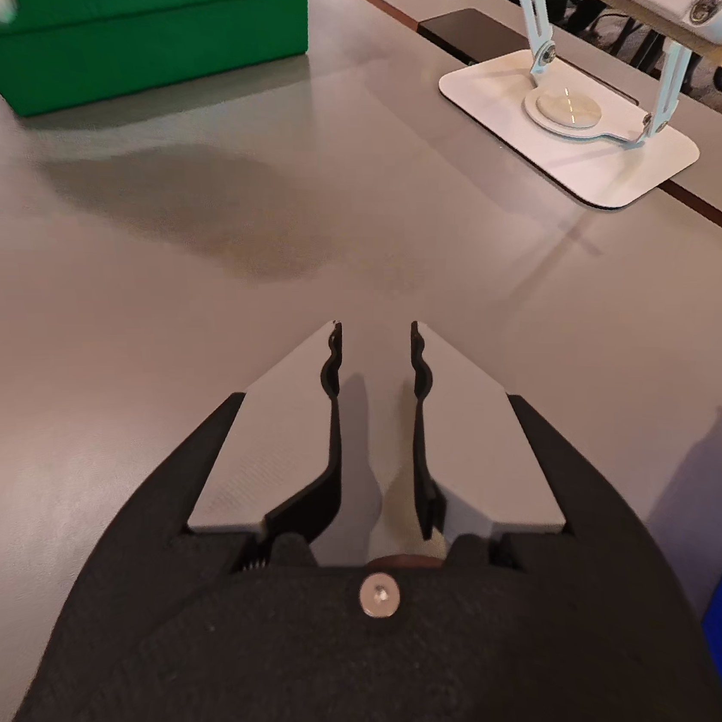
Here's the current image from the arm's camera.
<question>How far is pixel [79, 320] from me, looking through this camera?
(A) 305 millimetres (B) 214 millimetres</question>
<answer>(B)</answer>
<question>Is it the case that pixel [466, 88] is closer to the camera than pixel [321, 163]?
(A) No (B) Yes</question>
<answer>(A)</answer>
<question>Compared with pixel [323, 491], is pixel [714, 594] closer to the camera?
(A) No (B) Yes</question>
<answer>(A)</answer>
<question>Between pixel [323, 491] and pixel [466, 88], how far is it?
(A) 424 millimetres (B) 215 millimetres (C) 109 millimetres</question>
<answer>(A)</answer>
<question>Who's closer to the camera, pixel [184, 41] or pixel [231, 500]?
(A) pixel [231, 500] (B) pixel [184, 41]</question>
<answer>(A)</answer>
<question>Pixel [231, 500] to pixel [184, 41], how far?
(A) 92 millimetres (B) 193 millimetres (C) 403 millimetres</question>
<answer>(C)</answer>
